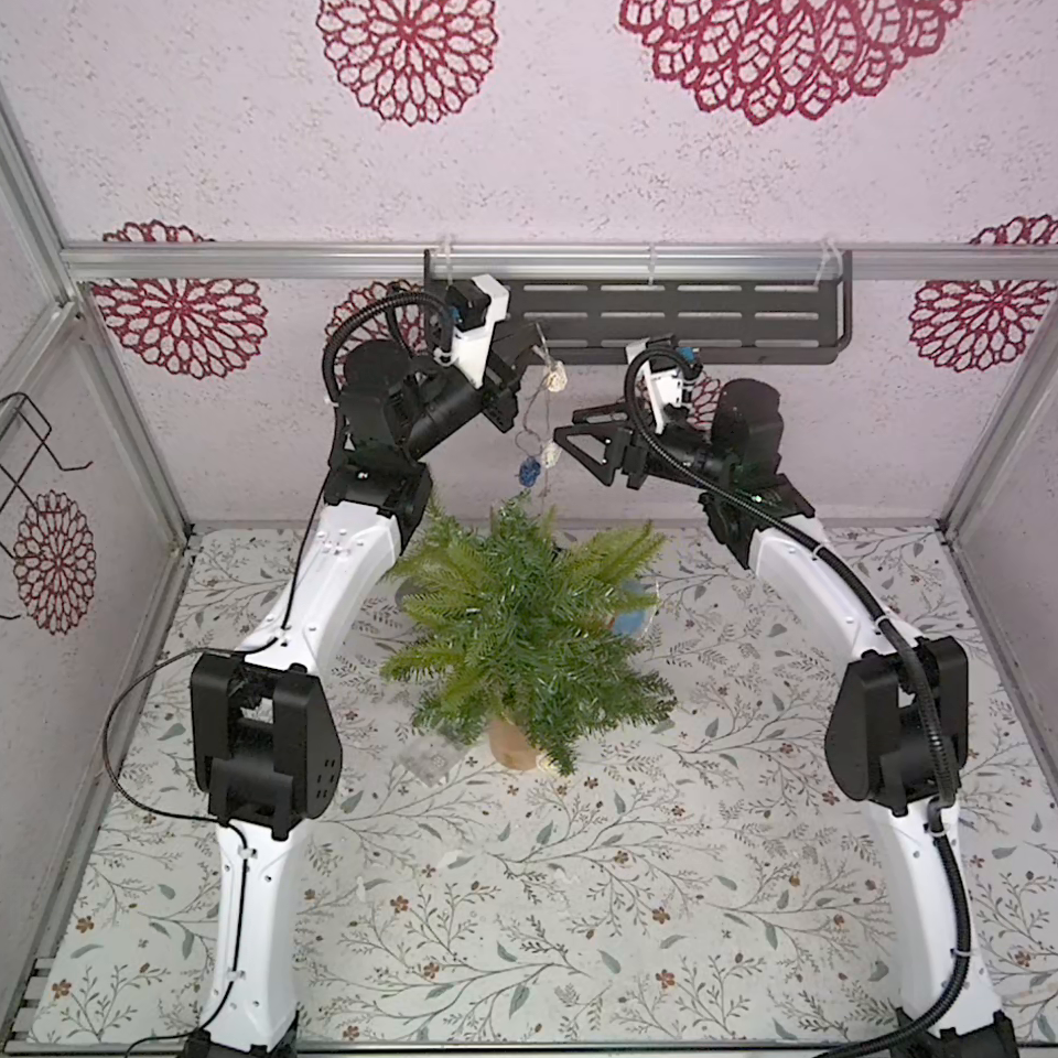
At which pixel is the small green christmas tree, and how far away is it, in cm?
(519, 640), 75.1 cm
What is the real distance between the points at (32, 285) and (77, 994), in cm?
76.7
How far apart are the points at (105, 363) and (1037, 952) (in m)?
1.26
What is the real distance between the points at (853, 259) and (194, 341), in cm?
80.2
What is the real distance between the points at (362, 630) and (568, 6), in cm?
74.0
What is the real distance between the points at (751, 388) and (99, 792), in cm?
88.4
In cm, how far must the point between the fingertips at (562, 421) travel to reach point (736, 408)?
19.8
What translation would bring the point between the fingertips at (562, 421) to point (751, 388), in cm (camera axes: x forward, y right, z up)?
-10.5, 17.4, 0.8
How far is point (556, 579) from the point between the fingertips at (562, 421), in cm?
21.4
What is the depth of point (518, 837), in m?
0.93
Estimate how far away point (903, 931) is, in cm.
67.9
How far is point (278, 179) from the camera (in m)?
0.89
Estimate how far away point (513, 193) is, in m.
0.91
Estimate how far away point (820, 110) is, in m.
0.84
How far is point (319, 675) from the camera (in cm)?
59.2
